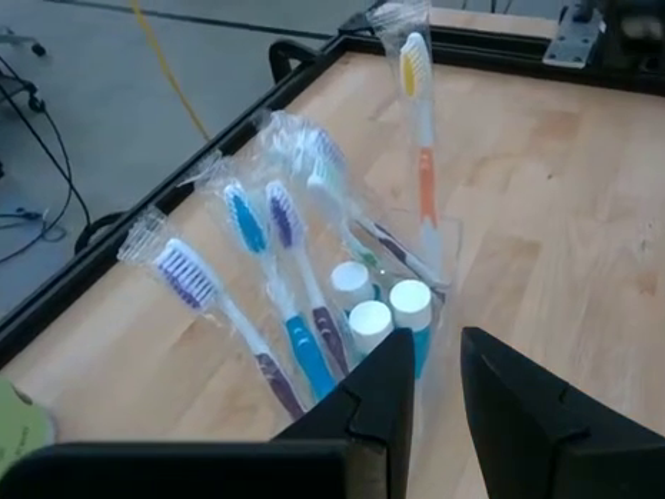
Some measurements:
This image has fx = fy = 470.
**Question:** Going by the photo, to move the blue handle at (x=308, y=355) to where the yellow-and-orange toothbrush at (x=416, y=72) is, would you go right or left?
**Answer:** Right.

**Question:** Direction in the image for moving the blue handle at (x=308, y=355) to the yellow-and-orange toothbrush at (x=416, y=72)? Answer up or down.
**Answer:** Up.

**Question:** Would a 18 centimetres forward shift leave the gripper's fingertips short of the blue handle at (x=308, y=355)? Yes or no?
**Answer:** No.

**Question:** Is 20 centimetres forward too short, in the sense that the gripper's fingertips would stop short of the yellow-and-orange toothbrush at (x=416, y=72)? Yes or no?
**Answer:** No.

